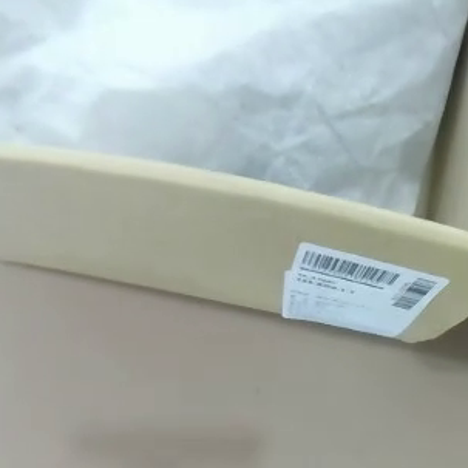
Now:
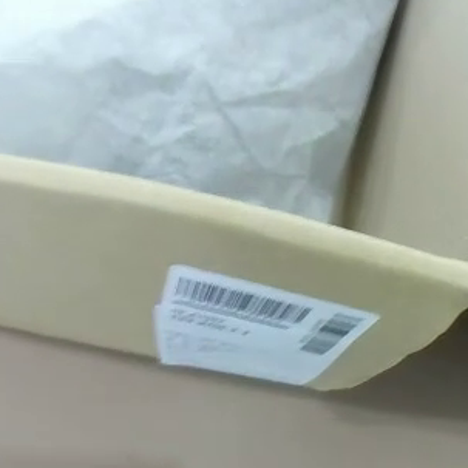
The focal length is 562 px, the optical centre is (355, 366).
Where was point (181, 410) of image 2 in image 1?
[294, 359]
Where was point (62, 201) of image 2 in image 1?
[222, 198]
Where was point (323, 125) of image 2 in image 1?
[409, 128]
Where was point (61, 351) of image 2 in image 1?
[195, 311]
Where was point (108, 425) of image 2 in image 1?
[234, 370]
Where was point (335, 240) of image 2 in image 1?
[415, 226]
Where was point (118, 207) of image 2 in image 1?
[263, 203]
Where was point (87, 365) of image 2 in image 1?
[217, 322]
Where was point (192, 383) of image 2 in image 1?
[303, 338]
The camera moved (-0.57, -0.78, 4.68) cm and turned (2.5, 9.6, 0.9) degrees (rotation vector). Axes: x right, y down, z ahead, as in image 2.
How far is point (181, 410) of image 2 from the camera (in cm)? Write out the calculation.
Same point in image 1: (294, 359)
Lens distortion: too large to triangulate
Depth by eye ≈ 20.2 cm
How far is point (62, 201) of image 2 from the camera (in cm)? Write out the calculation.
Same point in image 1: (222, 198)
Lens distortion: too large to triangulate
Depth by eye ≈ 9.4 cm
